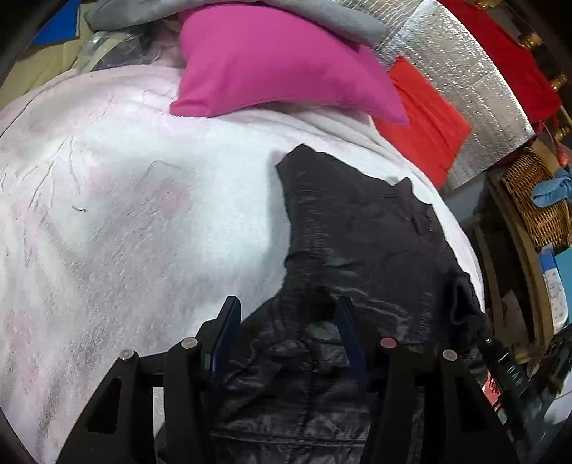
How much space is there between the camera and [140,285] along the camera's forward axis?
0.12 metres

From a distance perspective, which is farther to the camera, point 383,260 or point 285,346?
point 383,260

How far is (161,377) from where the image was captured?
0.198 feet

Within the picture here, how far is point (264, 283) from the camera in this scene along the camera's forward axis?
0.17m

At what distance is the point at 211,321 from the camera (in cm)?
8.7

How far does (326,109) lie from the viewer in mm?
333

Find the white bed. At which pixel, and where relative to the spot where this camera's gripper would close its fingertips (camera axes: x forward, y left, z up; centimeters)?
(125, 214), offset (0.0, 11.9, 5.7)

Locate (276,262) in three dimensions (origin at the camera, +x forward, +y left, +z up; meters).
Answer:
(0.178, 0.008, -0.014)

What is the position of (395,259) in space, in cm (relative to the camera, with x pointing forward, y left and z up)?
(18.2, -10.0, -1.3)

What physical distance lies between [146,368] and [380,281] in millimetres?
163

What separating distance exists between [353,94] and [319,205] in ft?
0.69

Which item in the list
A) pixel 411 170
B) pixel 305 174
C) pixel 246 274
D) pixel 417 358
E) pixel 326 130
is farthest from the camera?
pixel 411 170

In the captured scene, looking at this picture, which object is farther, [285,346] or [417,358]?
[285,346]

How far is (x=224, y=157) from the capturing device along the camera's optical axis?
198 millimetres

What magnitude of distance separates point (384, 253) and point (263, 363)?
0.14 m

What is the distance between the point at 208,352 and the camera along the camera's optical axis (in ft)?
0.23

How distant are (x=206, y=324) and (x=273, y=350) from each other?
0.06 m

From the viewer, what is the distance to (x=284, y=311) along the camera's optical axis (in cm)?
13.1
